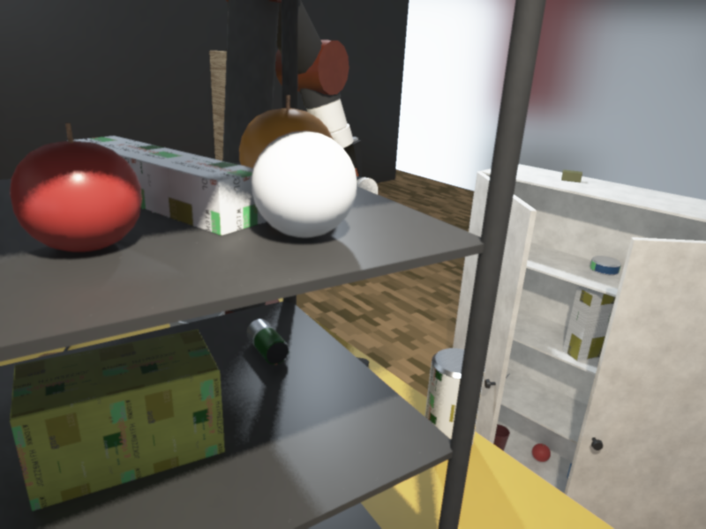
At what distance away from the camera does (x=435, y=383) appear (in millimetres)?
645

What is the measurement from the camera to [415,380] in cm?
240.6

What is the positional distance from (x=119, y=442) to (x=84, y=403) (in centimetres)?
4.1

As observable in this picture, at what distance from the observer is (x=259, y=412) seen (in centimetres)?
44.8

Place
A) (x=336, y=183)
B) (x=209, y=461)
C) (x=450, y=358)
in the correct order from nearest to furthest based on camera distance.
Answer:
(x=336, y=183) → (x=209, y=461) → (x=450, y=358)

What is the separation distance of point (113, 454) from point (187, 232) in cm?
16.1

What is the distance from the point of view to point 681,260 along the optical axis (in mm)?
1121

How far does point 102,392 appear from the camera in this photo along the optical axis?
34.3 centimetres

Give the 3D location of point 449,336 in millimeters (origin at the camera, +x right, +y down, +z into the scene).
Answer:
(515, 383, 2796)

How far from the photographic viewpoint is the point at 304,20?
34.60 inches

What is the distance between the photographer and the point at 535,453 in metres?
1.933

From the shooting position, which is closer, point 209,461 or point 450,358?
point 209,461

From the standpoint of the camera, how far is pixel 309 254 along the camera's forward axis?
316 mm

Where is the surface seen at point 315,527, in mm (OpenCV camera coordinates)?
(-39, 275, 549)

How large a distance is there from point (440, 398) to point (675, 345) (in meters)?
0.841

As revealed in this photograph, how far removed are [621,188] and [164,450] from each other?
5.050 feet

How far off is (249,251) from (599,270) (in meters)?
1.528

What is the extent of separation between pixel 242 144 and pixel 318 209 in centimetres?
12.6

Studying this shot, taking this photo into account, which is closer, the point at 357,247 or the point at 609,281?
the point at 357,247

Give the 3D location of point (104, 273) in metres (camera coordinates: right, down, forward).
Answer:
(-0.131, 0.005, 0.276)

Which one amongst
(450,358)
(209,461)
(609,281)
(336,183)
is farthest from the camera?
(609,281)

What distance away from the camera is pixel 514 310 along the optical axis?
138.2 centimetres

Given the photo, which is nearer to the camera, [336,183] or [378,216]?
[336,183]
